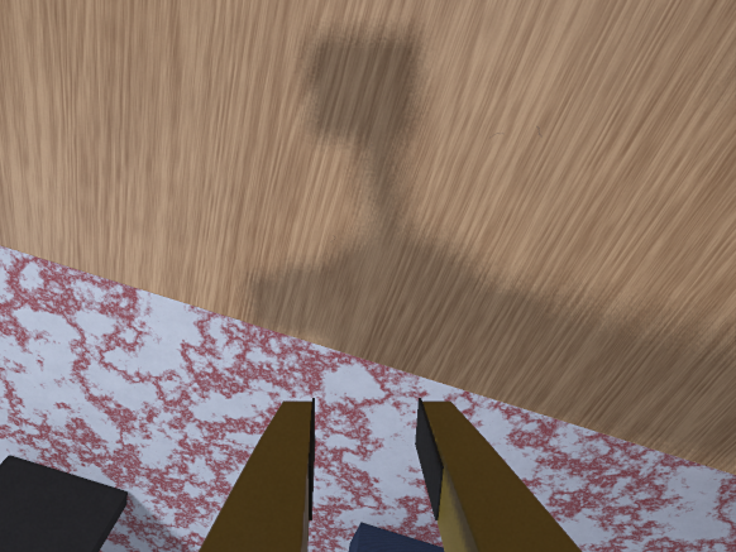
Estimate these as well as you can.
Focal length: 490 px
In this camera frame, the fingers aim at the spot at (450, 152) once they move up.
The Euclidean distance from the gripper fingertips to the spot at (171, 9) is 0.174 m.
From the hand's current position, the spot at (316, 66) is to the left.
In the photo, the spot at (450, 152) is found to the right of the gripper.
